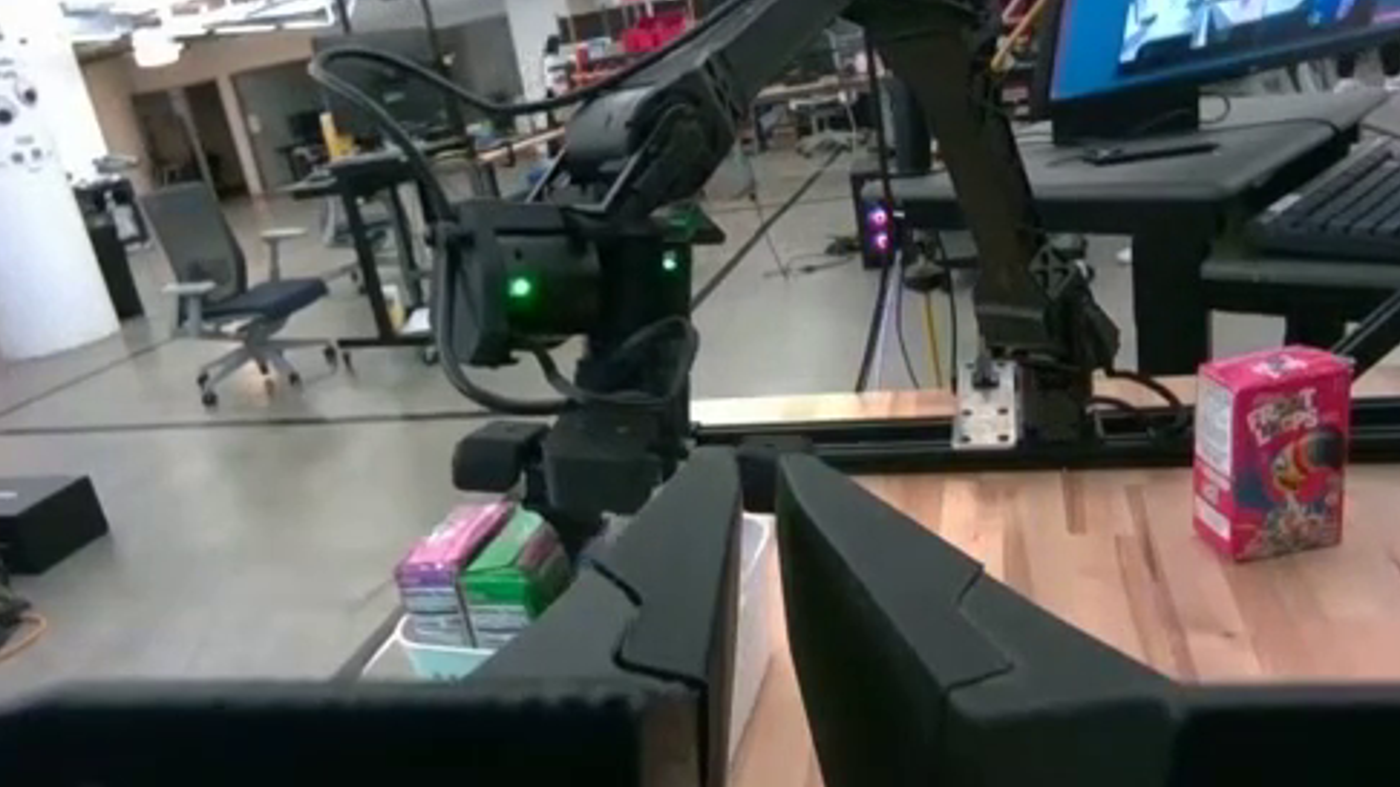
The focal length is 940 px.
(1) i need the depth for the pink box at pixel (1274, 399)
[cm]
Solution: 50.9 centimetres.
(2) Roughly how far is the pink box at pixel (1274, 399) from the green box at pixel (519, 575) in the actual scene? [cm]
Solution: 42.0 centimetres.
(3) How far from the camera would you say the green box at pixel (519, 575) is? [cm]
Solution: 47.7 centimetres.
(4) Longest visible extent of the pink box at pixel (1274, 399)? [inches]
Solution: 4.7 inches.
